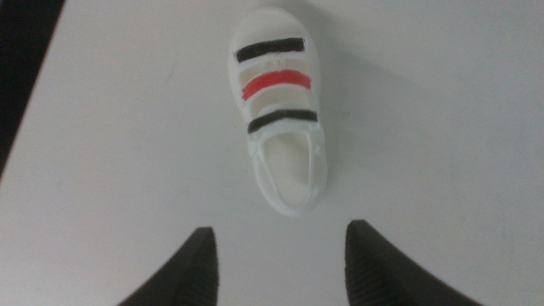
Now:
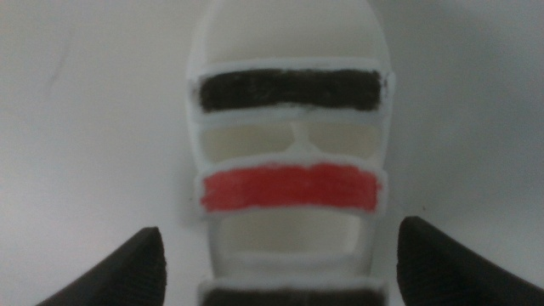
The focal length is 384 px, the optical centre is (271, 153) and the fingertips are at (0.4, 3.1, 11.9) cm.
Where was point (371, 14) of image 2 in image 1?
[295, 19]
